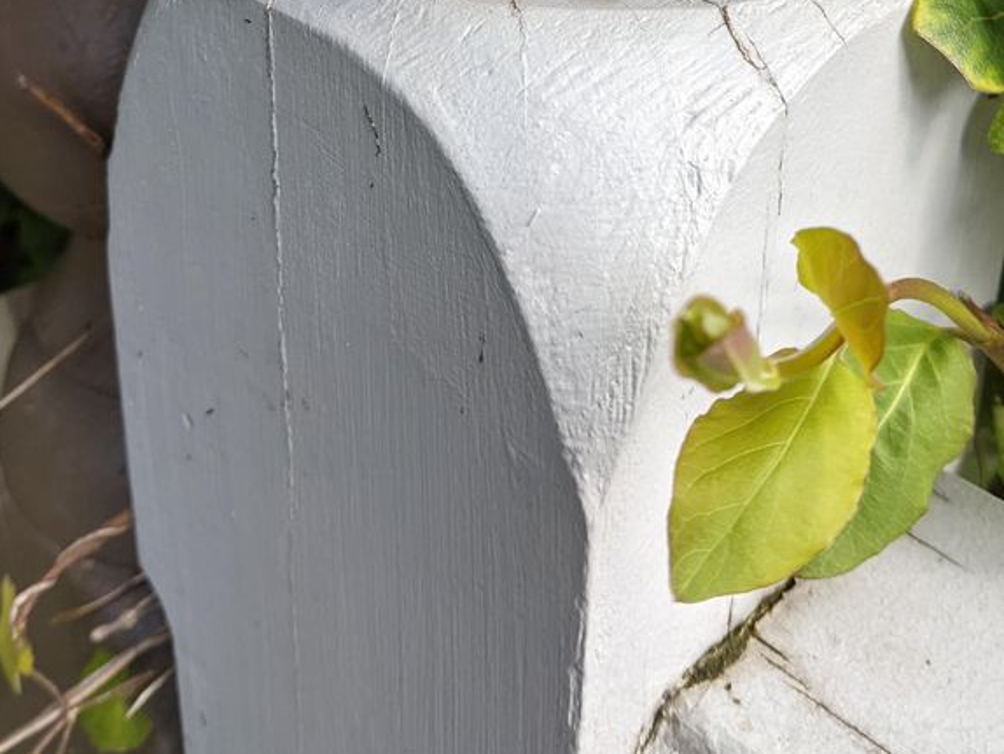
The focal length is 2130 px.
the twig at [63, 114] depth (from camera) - 16.5 inches
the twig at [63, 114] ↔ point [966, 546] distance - 7.5 inches
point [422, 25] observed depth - 12.2 inches
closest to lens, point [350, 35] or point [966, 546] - point [350, 35]
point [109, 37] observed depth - 16.4 inches
